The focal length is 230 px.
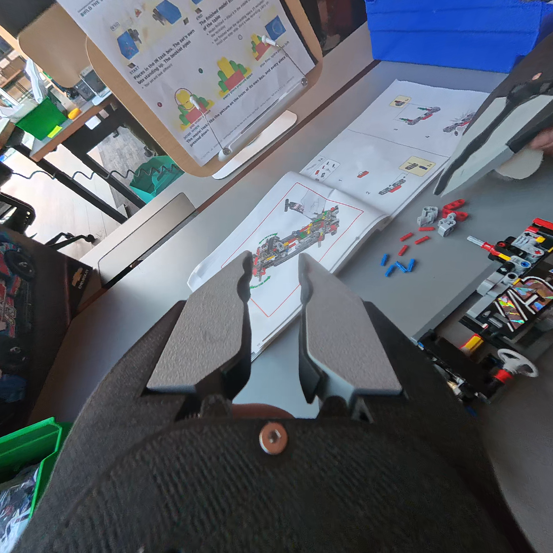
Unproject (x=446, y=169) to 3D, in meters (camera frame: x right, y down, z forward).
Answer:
(0.193, -0.121, 0.264)

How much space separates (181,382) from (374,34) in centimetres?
67.3

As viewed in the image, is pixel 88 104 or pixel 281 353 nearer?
pixel 281 353

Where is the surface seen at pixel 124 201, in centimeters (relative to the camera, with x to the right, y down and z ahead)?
(-145.0, -71.2, 221.1)

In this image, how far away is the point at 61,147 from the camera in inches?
126.87

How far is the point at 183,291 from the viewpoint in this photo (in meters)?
0.391

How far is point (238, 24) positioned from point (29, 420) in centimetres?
73.3

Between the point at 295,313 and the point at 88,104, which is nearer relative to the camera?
the point at 295,313

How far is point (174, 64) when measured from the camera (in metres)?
0.358

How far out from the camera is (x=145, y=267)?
462 millimetres

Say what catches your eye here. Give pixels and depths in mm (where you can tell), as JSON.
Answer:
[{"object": "open instruction booklet", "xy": [295, 299]}, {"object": "blue bin", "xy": [448, 30], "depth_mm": 362}, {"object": "stand", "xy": [194, 75], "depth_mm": 370}]

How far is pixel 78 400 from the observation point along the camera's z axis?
36.6cm

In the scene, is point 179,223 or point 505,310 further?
point 179,223

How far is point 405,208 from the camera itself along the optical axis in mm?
310

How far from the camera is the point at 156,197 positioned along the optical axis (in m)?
0.572

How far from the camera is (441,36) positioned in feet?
1.232

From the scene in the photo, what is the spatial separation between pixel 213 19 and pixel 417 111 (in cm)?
35.2

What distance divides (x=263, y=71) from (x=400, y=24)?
25.6cm
